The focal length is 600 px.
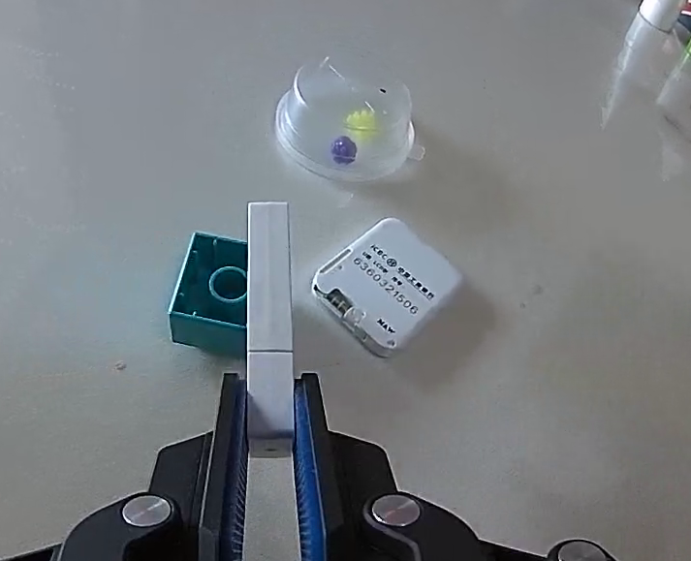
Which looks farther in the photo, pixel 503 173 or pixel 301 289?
pixel 503 173

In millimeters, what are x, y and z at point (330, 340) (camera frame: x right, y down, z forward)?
(-5, 20, 202)

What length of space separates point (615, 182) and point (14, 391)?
0.281 metres

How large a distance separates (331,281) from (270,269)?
79 millimetres

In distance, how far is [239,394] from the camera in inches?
4.50

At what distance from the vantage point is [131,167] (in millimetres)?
226

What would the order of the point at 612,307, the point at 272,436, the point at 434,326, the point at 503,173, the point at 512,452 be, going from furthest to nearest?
the point at 503,173 → the point at 612,307 → the point at 434,326 → the point at 512,452 → the point at 272,436

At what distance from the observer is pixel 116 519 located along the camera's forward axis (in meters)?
0.075

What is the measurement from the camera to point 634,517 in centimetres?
18.6

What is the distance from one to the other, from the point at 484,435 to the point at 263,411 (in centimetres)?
10.6

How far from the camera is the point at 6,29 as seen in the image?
26.1 cm

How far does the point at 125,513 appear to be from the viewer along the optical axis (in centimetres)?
7.6

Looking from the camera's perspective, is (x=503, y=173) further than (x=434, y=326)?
Yes

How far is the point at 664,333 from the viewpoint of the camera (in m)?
0.234

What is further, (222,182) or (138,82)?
(138,82)

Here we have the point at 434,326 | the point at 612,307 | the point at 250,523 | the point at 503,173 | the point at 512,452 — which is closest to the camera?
the point at 250,523

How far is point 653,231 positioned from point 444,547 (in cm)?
24.5

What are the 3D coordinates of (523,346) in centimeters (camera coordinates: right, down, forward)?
(6.7, 2.5, 21.6)

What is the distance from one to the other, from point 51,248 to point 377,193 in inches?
5.12

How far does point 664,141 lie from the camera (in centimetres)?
31.2

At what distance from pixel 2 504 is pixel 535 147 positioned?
27.0 cm

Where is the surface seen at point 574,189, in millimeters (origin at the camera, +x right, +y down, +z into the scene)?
(110, -42, 270)

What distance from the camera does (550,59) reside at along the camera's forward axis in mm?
331
